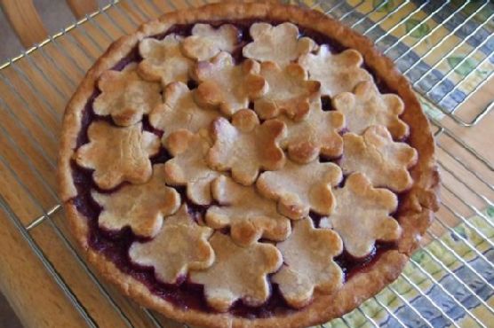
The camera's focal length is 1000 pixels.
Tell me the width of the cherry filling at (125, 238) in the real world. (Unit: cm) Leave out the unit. 22.1
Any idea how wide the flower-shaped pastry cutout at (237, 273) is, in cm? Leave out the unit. 5.7
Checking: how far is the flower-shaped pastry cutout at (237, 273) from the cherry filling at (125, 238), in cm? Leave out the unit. 8.6
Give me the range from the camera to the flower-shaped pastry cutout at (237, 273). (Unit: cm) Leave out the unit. 68.9
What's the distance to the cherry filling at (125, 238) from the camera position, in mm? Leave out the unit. 711
